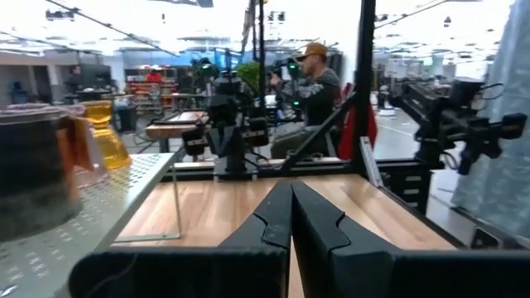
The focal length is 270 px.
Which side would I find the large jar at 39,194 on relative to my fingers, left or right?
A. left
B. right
A. left
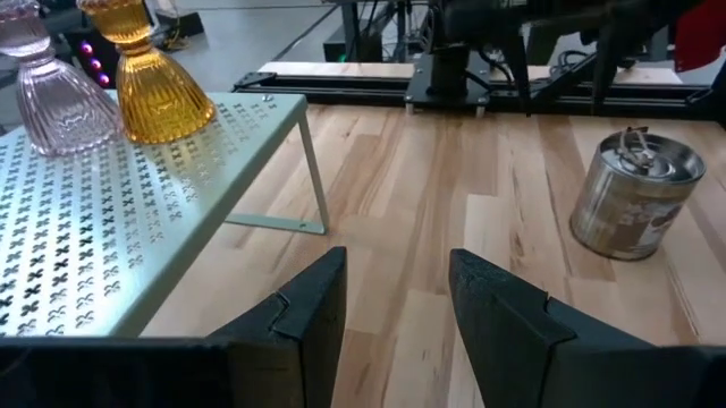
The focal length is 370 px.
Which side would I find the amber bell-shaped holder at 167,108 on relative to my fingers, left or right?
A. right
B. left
B. left
